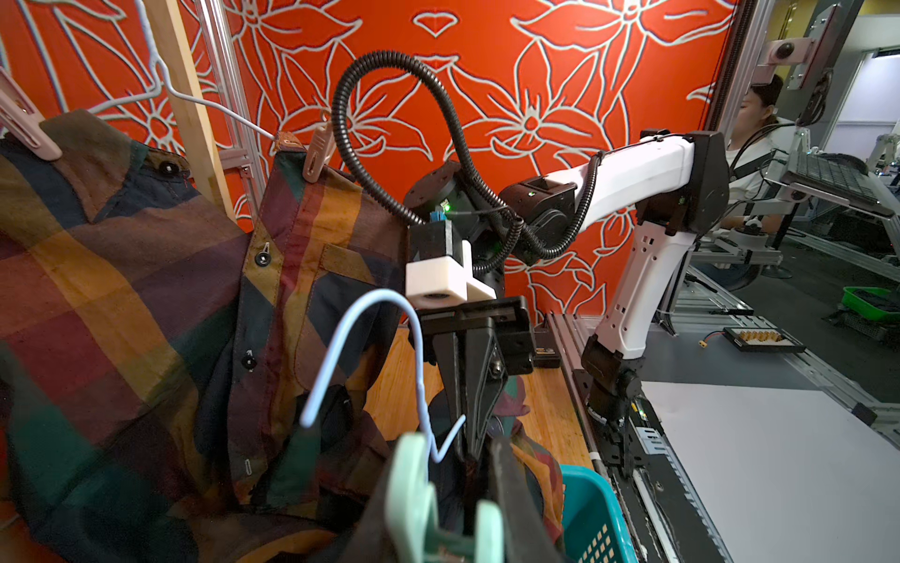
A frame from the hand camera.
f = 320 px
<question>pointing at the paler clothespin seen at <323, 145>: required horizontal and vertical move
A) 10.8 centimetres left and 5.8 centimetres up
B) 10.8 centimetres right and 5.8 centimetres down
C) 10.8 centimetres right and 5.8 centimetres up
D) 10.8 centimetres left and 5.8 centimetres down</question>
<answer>A</answer>
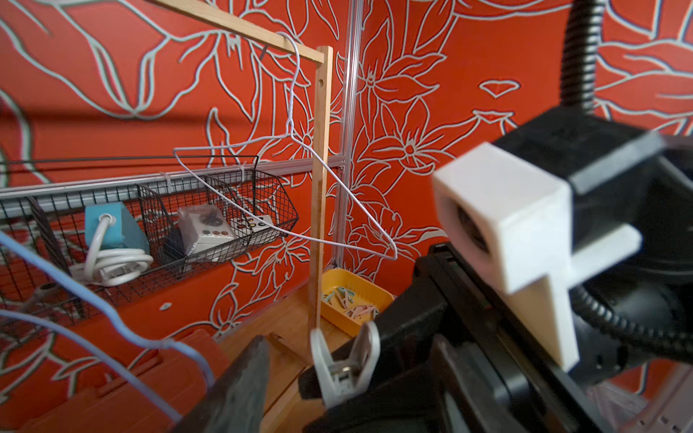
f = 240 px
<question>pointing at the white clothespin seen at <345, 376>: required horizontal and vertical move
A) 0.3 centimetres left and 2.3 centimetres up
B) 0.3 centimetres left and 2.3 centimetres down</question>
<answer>B</answer>
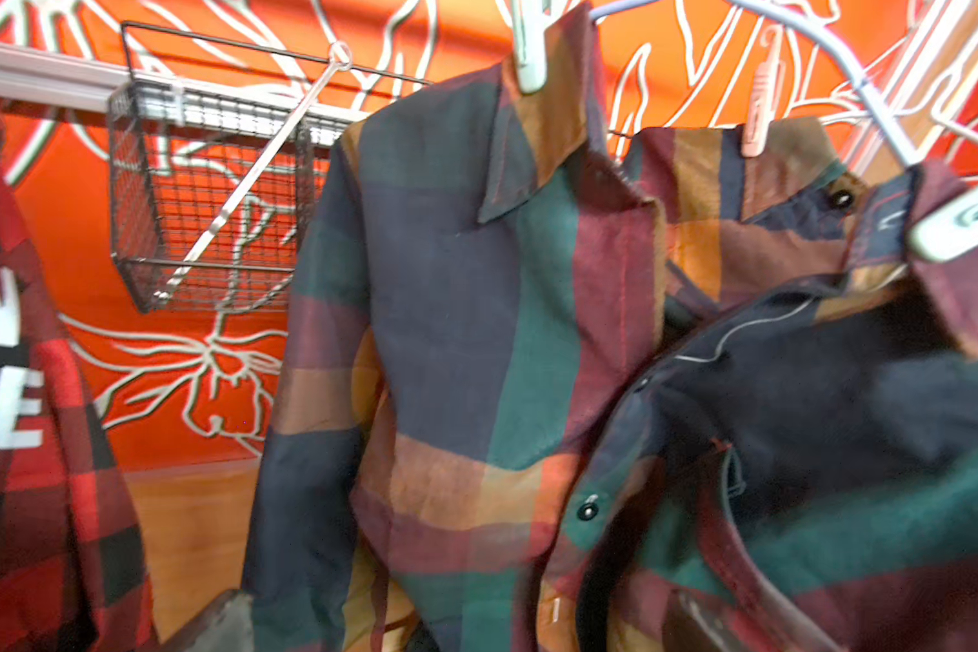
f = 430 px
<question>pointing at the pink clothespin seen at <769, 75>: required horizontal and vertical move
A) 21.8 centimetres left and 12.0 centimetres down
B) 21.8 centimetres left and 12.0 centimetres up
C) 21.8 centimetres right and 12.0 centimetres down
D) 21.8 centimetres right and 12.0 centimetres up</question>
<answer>D</answer>
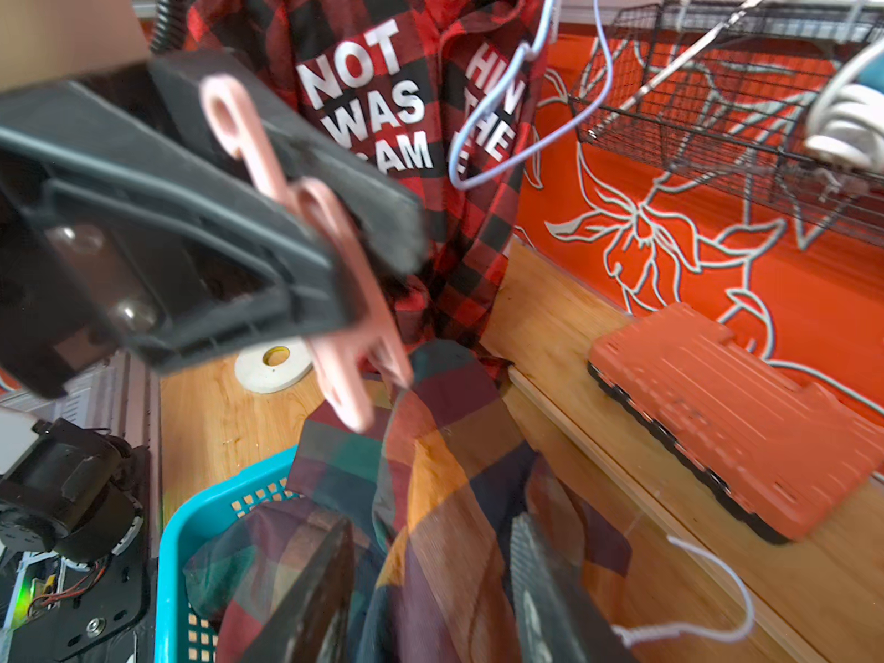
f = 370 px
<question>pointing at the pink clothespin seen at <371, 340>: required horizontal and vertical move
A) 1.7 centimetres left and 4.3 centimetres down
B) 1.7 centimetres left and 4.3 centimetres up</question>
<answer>B</answer>
